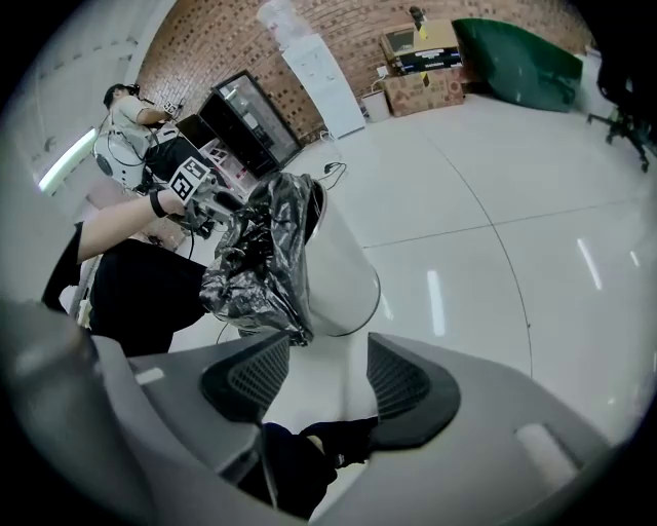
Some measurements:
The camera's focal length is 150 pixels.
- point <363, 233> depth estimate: 21.0 inches.
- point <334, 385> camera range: 12.8 inches.
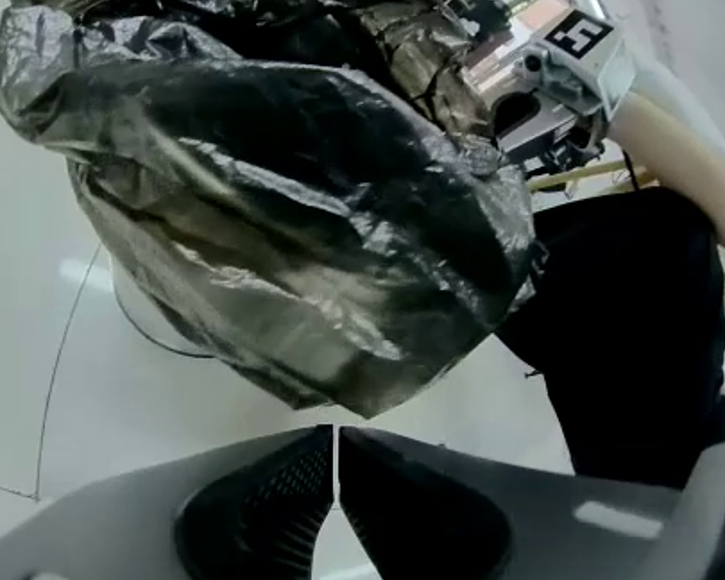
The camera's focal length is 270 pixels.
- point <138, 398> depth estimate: 9.2 inches.
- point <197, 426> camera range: 10.6 inches.
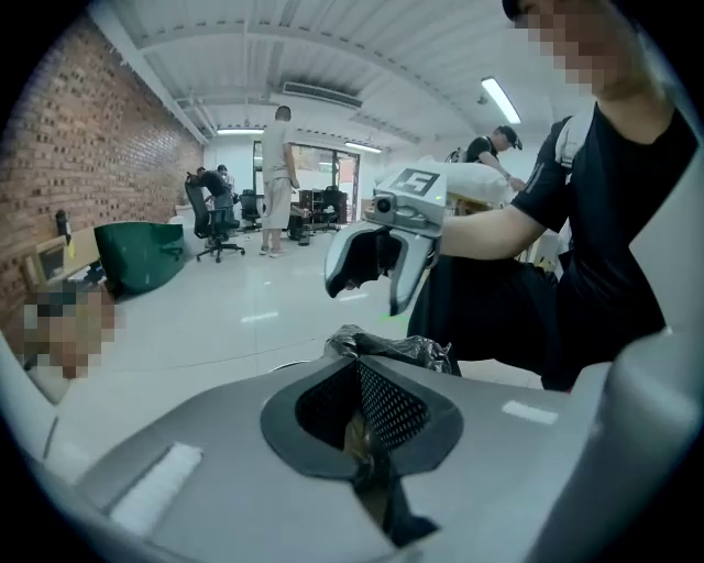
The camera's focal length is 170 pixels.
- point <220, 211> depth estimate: 67.8 inches.
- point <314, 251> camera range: 93.9 inches.
